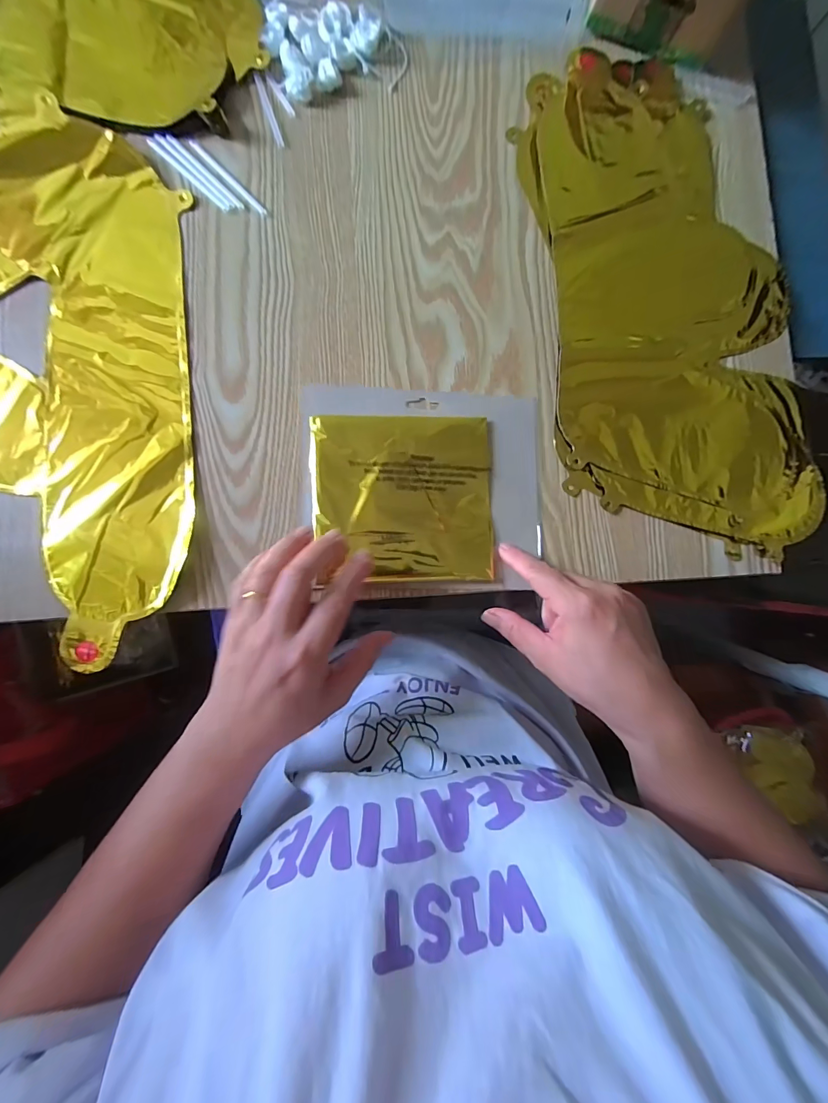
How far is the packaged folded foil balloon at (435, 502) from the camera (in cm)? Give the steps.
Opposite edges: (303, 493), (539, 493)
True span ≈ 19.0 cm
Apparent span = 539 − 303 = 236 px
Focal length ≈ 400 px
Distance = focal length × true span / apparent span = 400 × 19.0 / 236 = 32.2 cm
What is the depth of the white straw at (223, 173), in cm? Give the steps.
Opposite edges: (188, 141), (265, 215)
True span ≈ 8.8 cm
Apparent span = √((265 − 188)² + (215 − 141)²) = 107 px
Distance = focal length × true span / apparent span = 400 × 8.8 / 107 = 32.9 cm
